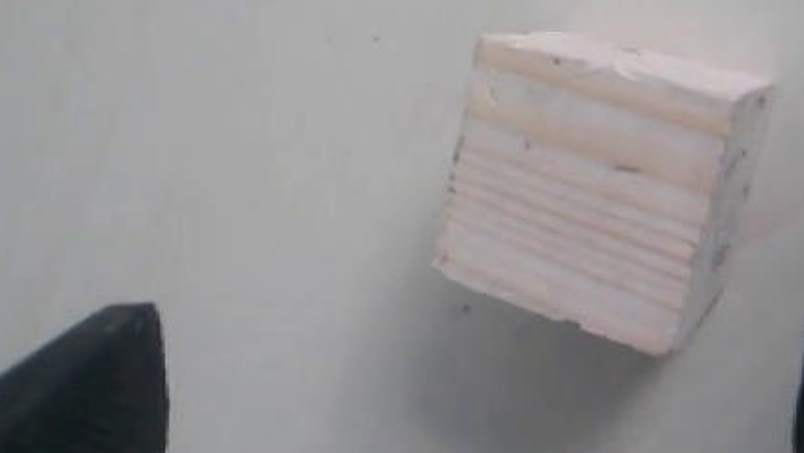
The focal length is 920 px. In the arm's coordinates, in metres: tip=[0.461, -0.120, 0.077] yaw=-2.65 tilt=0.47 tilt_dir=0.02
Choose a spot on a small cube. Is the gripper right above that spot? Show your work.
Small cube: pixel (605, 158)
Where the gripper would land: (608, 271)
Offset right in the image ≈ -0.002 m
Offset up in the image ≈ 0.020 m
Image right, in the arm's axes = (cos(yaw), sin(yaw)) = (cos(-2.65), sin(-2.65)) = (-0.882, -0.472)
Image up, in the arm's axes = (-sin(yaw), cos(yaw)) = (0.472, -0.882)
Move = offset right × image right + offset up × image up = -0.002 × (-0.882, -0.472) + 0.020 × (0.472, -0.882) = (0.011, -0.017) m
Target = tip + move = (0.461, -0.120) + (0.011, -0.017) = (0.472, -0.137) m
Distance to move = √(0.011² + (-0.017)²) = 0.02025 m
Lined up (within 0.02 m)? 0.02025 ≥ 0.02, so no
